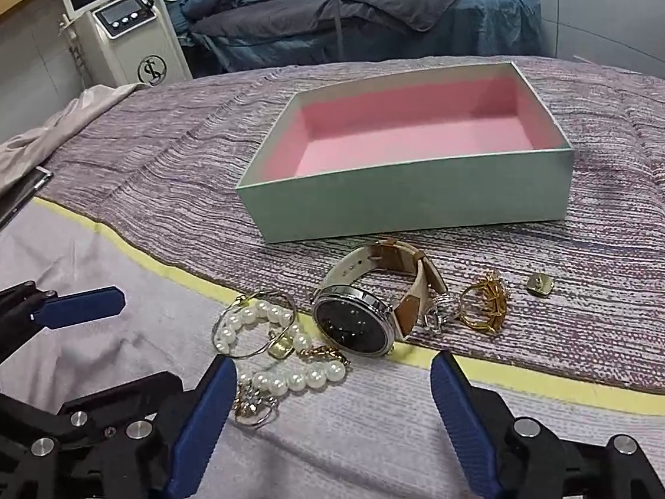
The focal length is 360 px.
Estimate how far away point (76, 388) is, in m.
0.184
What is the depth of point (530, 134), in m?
0.236
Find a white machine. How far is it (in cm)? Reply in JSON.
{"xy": [117, 26], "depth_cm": 100.5}
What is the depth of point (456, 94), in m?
0.278
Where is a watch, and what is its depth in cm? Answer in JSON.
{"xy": [350, 317], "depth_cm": 15.5}
